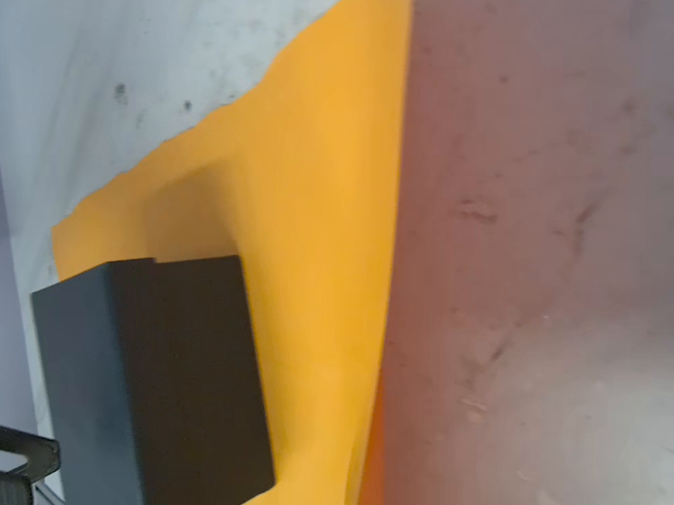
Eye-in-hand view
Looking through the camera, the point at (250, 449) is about 24 centimeters away.
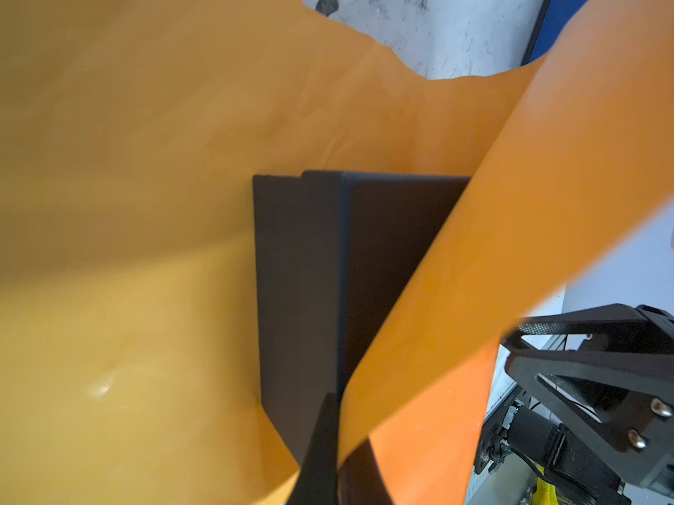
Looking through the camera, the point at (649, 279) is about 51 centimeters away.
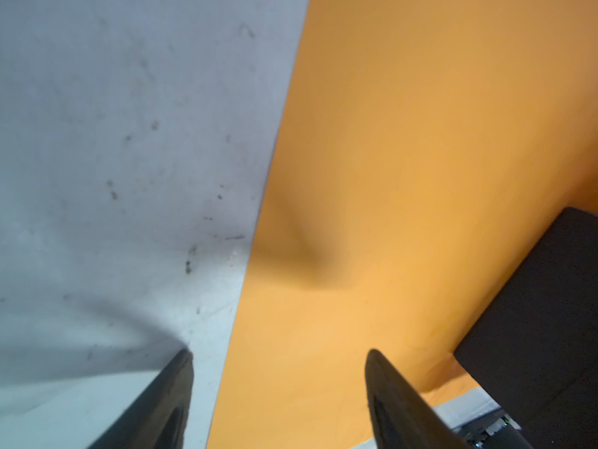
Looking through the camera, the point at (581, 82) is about 11 centimeters away.
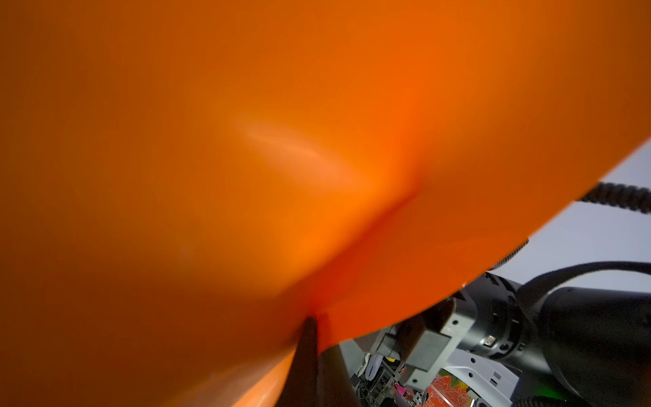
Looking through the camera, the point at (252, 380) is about 10 centimeters away.
